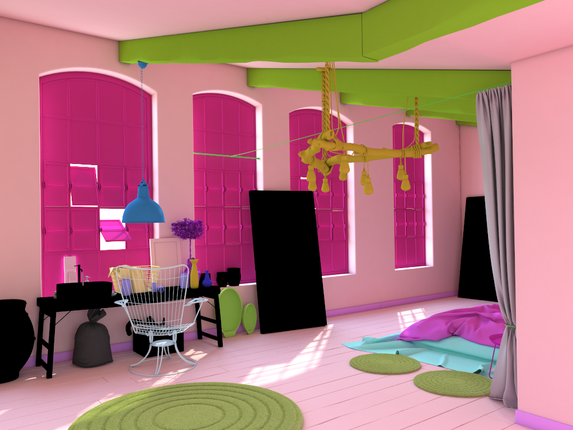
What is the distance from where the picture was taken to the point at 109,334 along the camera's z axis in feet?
21.3

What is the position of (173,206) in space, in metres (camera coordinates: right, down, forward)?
(-1.60, -0.21, 7.06)

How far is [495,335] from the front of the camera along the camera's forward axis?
205 inches

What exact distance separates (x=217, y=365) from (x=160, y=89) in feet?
12.6

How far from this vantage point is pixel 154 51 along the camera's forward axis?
5.64 meters

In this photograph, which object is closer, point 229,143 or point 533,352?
point 533,352

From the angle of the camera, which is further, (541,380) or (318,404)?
(318,404)

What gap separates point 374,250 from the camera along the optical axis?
953 cm

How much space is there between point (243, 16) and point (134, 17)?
136 centimetres

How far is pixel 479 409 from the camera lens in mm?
4351

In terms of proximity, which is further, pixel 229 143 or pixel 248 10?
pixel 229 143

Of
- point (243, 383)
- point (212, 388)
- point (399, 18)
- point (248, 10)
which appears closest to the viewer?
point (399, 18)

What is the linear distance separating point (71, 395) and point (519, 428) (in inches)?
160

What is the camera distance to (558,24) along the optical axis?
129 inches

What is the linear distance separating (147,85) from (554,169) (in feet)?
17.2

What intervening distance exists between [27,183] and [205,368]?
3.05 meters

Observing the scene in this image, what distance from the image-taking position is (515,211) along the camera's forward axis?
4030mm

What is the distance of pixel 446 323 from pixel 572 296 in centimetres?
276

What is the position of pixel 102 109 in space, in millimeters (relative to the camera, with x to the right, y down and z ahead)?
(-2483, -1502, 6704)

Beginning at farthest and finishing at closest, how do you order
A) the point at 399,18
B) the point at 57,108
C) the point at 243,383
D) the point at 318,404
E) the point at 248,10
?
the point at 57,108, the point at 243,383, the point at 318,404, the point at 248,10, the point at 399,18

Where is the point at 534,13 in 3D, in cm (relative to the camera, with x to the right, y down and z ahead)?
(154, -129, 309)

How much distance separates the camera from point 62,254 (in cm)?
637

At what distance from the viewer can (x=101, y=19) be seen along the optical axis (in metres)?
4.89
